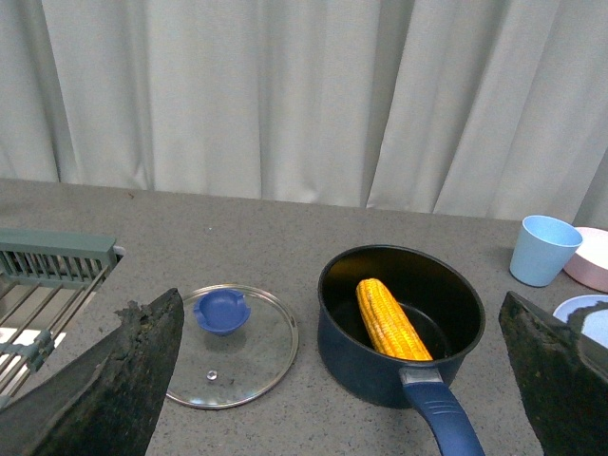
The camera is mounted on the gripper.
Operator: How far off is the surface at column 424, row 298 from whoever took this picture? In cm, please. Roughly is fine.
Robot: 47
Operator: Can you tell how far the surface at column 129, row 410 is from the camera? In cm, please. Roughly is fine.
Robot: 7
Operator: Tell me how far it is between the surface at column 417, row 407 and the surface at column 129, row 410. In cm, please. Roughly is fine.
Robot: 27
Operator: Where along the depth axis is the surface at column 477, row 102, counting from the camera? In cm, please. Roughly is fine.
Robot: 58
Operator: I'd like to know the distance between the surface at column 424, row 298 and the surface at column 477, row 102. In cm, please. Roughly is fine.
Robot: 32
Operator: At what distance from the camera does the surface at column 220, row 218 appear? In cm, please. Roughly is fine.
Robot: 65
